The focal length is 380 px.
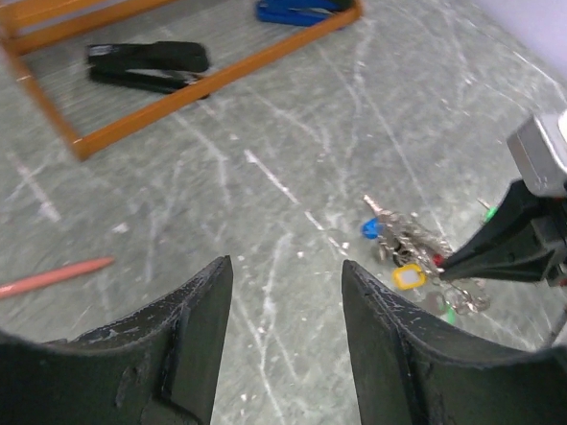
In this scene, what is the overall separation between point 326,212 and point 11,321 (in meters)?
0.352

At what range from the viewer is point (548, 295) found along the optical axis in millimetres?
486

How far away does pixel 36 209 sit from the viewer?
1.336 feet

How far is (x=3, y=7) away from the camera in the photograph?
0.306m

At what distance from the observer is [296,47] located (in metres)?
0.581

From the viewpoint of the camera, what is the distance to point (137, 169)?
17.71 inches

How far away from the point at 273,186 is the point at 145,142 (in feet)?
0.550

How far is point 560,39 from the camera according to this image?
0.711 m

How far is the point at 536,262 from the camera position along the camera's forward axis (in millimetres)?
286

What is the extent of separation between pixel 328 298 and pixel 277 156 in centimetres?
19.4

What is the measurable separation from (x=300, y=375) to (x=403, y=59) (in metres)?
0.523

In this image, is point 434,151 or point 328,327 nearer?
point 328,327

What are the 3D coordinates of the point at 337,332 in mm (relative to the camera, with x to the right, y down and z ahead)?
(60, 133, 413)

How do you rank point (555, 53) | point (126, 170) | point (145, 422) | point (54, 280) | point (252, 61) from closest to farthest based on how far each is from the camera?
point (145, 422) → point (54, 280) → point (126, 170) → point (252, 61) → point (555, 53)

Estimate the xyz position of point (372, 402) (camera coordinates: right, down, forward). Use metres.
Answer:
(0.026, 0.056, 0.108)

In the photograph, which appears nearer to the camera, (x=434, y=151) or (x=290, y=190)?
(x=290, y=190)

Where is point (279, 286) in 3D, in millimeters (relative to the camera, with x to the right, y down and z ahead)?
(-4, 83, 422)

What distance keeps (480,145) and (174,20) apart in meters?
0.502

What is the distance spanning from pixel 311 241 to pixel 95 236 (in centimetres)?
24.2

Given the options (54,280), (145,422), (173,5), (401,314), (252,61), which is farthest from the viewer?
(173,5)

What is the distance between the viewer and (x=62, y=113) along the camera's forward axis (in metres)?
0.460

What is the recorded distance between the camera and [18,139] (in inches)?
17.23
